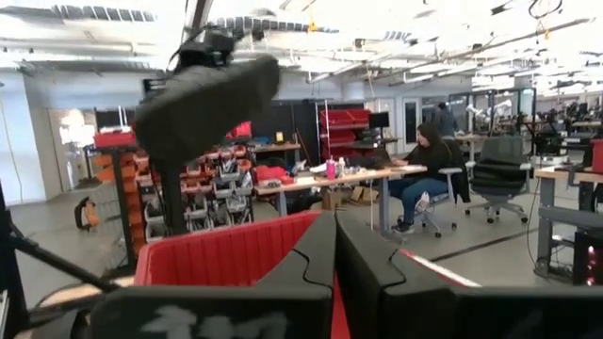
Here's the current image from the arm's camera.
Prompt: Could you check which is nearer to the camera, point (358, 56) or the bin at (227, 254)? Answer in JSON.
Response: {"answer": "bin at (227, 254)"}

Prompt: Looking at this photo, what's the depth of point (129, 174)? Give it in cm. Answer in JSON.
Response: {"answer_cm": 256.4}

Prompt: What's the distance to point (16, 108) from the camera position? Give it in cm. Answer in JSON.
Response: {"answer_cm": 475.5}

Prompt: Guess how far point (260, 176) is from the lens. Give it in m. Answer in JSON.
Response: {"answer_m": 2.809}

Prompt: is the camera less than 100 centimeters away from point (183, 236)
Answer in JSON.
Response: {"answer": true}

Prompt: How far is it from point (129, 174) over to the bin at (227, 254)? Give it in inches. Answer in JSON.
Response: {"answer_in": 87.8}

